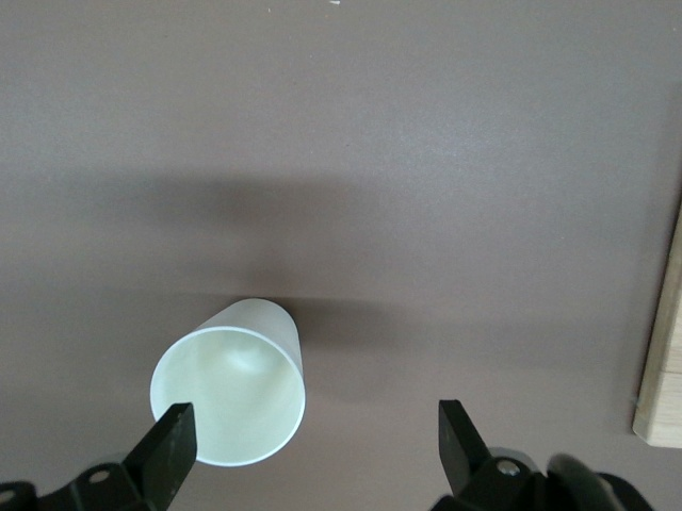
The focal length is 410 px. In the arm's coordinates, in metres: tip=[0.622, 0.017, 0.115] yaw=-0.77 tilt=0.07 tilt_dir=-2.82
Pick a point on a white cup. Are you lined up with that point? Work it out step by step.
White cup: pixel (236, 367)
Going straight down, the gripper lands at: (331, 315)
Error right in the image ≈ -0.065 m
Error up in the image ≈ -0.035 m
Image right, in the arm's axes = (cos(yaw), sin(yaw)) = (cos(-0.77), sin(-0.77)) = (0.718, -0.696)
Image up, in the arm's axes = (-sin(yaw), cos(yaw)) = (0.696, 0.718)
Move = error right · image right + error up · image up = -0.065 · (0.718, -0.696) + (-0.035) · (0.696, 0.718) = (-0.071, 0.020) m
Goal = tip + move = (0.622, 0.017) + (-0.071, 0.020) = (0.551, 0.037) m
Length of the move = √((-0.071)² + 0.020²) = 0.074 m
Lined up (within 0.02 m)? 0.074 ≥ 0.02, so no
